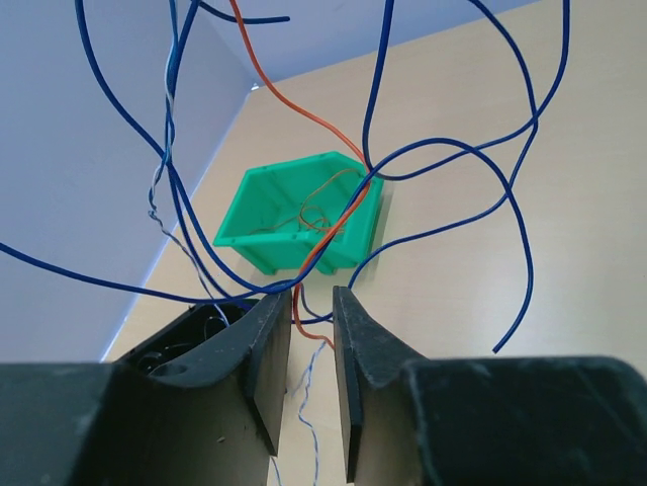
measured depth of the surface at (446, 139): 47.1 cm.
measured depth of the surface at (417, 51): 62.0 cm.
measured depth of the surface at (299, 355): 42.2 cm.
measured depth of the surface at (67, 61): 56.1 cm.
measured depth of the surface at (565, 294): 32.5 cm.
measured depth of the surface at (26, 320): 52.5 cm.
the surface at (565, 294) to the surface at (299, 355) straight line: 25.8 cm.
